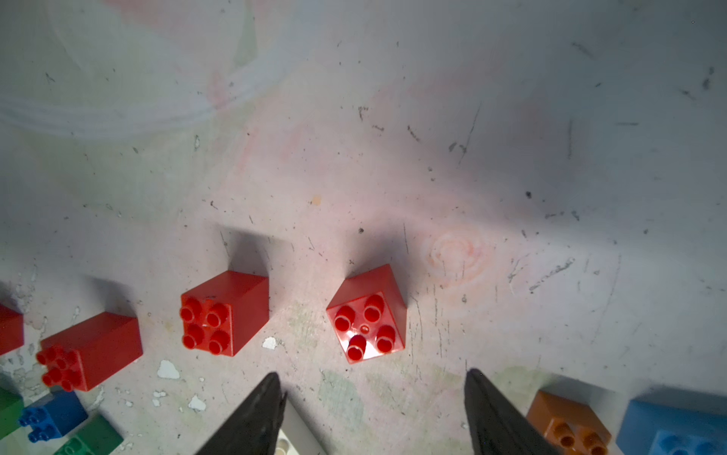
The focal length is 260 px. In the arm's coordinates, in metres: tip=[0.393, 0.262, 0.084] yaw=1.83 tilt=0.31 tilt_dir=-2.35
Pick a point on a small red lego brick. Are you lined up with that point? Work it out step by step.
Small red lego brick: at (367, 308)
Spot straight below the gripper: (379, 330)
Offset right in the picture ≈ -0.007 m
Offset up in the picture ≈ 0.009 m
Picture right, in the arm's axes = (cos(yaw), sin(yaw)) = (cos(1.83), sin(1.83)) = (-0.256, 0.967)
Picture up, in the arm's axes = (-sin(yaw), cos(yaw)) = (-0.967, -0.256)
Move = offset right × picture right + offset up × picture up = -0.007 × (-0.256, 0.967) + 0.009 × (-0.967, -0.256) = (-0.007, -0.009) m
New position = tip + move = (0.393, 0.262) + (-0.007, -0.009) = (0.386, 0.253) m
Distance to move = √((-0.007)² + (-0.009)²) = 0.011 m
Lined up (within 0.02 m)? 0.011 < 0.02, so yes
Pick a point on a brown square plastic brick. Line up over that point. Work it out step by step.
Brown square plastic brick: at (566, 422)
Spot straight below the gripper: (379, 330)
Offset right in the picture ≈ 0.104 m
Offset up in the picture ≈ -0.059 m
Picture right, in the arm's axes = (cos(yaw), sin(yaw)) = (cos(1.83), sin(1.83)) = (-0.256, 0.967)
Picture up, in the arm's axes = (-sin(yaw), cos(yaw)) = (-0.967, -0.256)
Move = offset right × picture right + offset up × picture up = 0.104 × (-0.256, 0.967) + (-0.059) × (-0.967, -0.256) = (0.030, 0.116) m
New position = tip + move = (0.393, 0.262) + (0.030, 0.116) = (0.423, 0.378) m
Distance to move = √(0.030² + 0.116²) = 0.120 m
Lined up already (within 0.02 m)? 0.120 ≥ 0.02, so no
